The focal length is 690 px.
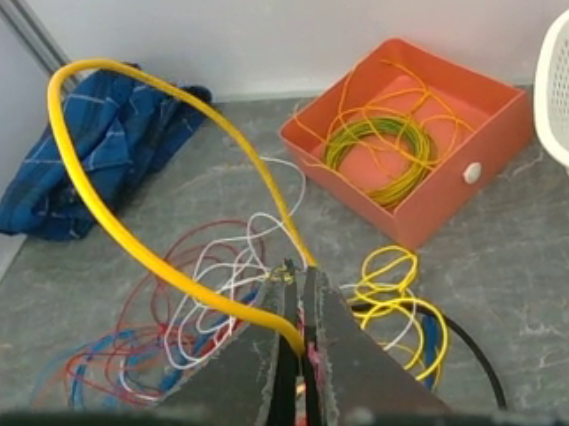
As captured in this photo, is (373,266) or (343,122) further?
(343,122)

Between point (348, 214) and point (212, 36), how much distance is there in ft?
1.04

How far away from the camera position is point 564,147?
2.012 feet

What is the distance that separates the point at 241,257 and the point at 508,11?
387mm

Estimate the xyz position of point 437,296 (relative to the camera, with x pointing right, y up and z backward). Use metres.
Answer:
(0.140, -0.075, -0.627)

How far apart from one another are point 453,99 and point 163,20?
0.39m

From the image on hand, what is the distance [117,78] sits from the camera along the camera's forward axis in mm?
877

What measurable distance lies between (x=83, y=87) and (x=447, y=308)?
1.834ft

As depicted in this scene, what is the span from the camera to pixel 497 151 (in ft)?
2.19

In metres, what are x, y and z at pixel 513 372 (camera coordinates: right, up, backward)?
(0.187, -0.129, -0.559)

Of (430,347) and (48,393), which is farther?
(48,393)

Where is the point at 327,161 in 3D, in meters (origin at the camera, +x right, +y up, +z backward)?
(0.049, 0.057, -0.764)

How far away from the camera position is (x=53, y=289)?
2.697 ft

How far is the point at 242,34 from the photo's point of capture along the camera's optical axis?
86.3 centimetres

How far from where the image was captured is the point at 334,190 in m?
0.72

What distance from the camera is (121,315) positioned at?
0.76 m

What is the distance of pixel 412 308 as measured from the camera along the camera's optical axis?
24.02 inches

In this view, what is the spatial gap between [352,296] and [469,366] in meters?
0.13

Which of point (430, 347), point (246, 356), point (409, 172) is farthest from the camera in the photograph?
point (409, 172)

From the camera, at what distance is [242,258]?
2.428ft

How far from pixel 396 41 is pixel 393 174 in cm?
16.4

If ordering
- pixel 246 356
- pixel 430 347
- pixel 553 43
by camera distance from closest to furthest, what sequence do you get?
1. pixel 246 356
2. pixel 430 347
3. pixel 553 43

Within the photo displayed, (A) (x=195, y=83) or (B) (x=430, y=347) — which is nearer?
(B) (x=430, y=347)
